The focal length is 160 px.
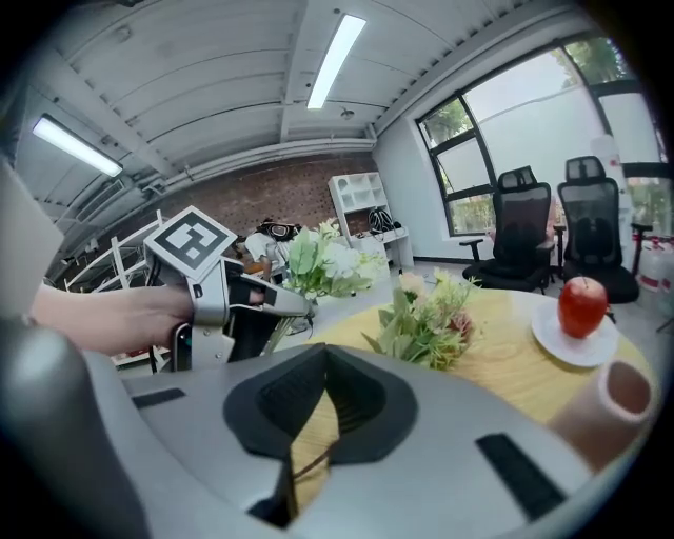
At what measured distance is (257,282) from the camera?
0.163 metres

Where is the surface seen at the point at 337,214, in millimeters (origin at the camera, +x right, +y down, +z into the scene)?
(155, -990, 2816)

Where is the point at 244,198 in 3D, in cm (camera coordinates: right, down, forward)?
(-139.1, -116.1, 234.1)

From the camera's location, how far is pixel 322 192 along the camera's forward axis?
2721 millimetres

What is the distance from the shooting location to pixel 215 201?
2190mm

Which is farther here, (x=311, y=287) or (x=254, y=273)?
(x=254, y=273)

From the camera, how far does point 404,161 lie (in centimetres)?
241.9

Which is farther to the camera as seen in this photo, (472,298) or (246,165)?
(246,165)

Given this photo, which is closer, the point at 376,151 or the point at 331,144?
the point at 331,144

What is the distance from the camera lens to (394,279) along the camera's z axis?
7.910ft

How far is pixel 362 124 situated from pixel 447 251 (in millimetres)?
2834

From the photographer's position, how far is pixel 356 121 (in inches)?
90.59

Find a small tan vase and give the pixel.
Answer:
[621,395]

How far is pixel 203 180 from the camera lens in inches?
79.02

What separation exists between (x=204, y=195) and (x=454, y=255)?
14.023 feet

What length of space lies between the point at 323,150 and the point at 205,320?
10.494ft

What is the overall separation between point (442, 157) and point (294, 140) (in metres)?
2.627

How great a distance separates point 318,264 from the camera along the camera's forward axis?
0.704ft
